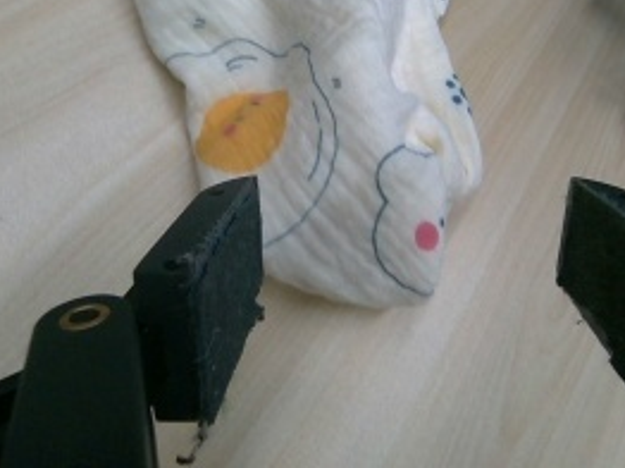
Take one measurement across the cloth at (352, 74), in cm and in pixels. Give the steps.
Real span ≈ 9.8 cm
Endpoints: (186, 120), (446, 48)
Apparent span = sqrt((446 - 186)^2 + (120 - 48)^2) = 270 px
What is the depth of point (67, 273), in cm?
14.6
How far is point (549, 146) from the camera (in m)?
0.25
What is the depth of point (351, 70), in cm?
14.8
